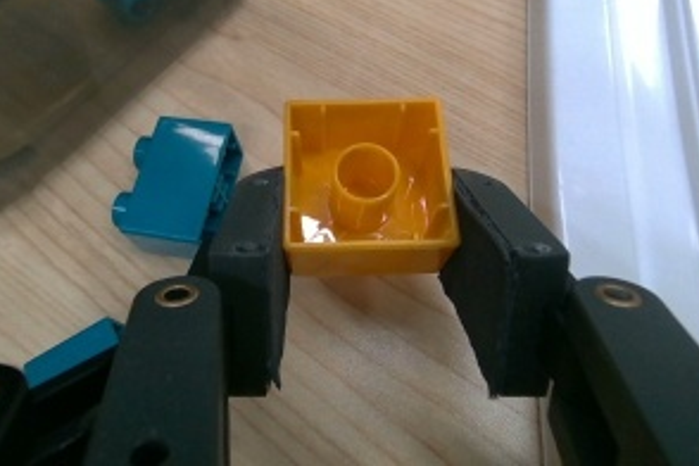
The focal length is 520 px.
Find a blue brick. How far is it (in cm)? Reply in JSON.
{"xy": [177, 184], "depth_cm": 12.1}
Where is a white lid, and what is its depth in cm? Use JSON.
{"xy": [678, 120], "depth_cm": 12.9}
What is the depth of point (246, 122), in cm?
14.5
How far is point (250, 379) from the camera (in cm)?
7.5
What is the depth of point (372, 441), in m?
0.11
